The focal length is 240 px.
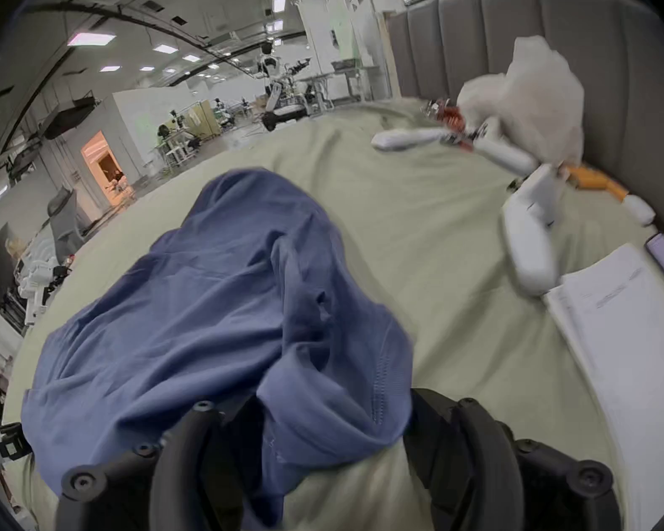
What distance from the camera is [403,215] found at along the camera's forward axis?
203 mm

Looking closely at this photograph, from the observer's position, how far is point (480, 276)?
13.8cm

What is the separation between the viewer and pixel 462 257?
15.3 centimetres

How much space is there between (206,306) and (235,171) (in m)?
0.20

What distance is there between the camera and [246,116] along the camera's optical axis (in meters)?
5.62

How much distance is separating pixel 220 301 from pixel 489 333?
0.18 m

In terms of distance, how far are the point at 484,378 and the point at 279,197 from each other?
9.33 inches

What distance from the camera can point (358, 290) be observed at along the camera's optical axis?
145 mm

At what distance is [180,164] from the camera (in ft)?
14.27

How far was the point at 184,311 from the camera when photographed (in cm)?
16.5

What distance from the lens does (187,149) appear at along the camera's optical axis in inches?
185.79

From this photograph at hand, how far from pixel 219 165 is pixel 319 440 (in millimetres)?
675

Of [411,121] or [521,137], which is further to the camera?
[411,121]

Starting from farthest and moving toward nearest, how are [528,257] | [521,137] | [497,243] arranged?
1. [521,137]
2. [497,243]
3. [528,257]

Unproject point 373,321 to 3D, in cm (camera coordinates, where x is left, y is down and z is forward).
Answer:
(-2.3, 3.1, 12.9)

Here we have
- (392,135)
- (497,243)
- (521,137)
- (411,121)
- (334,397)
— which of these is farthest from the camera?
(411,121)

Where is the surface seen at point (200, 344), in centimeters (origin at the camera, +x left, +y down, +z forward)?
(8.8, 5.1, 13.8)

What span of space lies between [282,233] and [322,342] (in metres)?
0.11

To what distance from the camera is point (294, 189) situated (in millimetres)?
246

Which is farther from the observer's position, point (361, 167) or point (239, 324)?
point (361, 167)

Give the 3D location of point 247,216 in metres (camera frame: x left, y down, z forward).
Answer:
(0.090, -0.053, 0.243)

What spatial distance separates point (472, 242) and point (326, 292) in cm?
11.6

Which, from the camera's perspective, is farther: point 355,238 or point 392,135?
point 392,135
